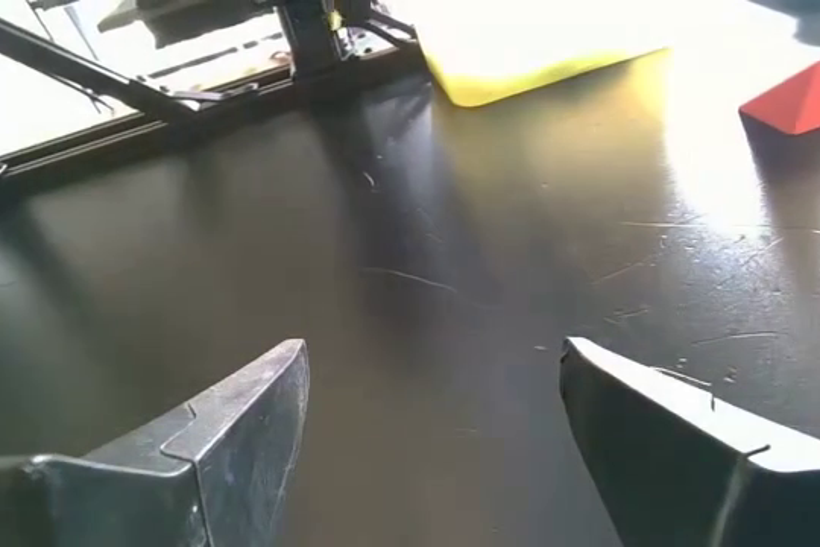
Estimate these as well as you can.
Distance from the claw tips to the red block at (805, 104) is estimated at 10.3 inches.
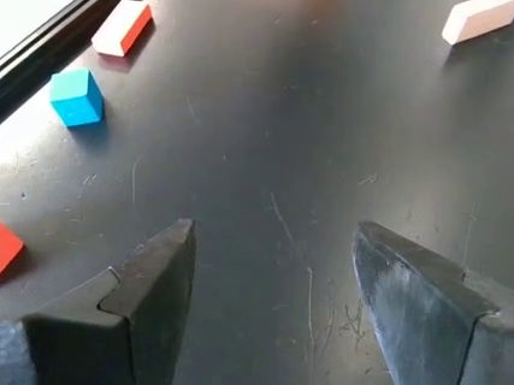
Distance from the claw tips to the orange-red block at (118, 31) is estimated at 11.9 inches.
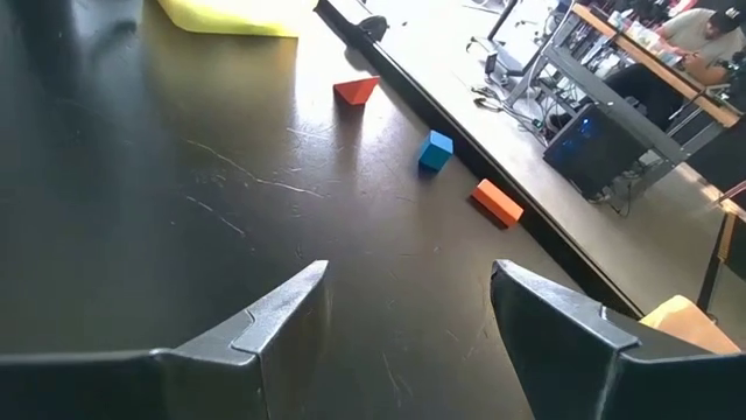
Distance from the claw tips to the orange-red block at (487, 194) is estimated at 14.0 inches.
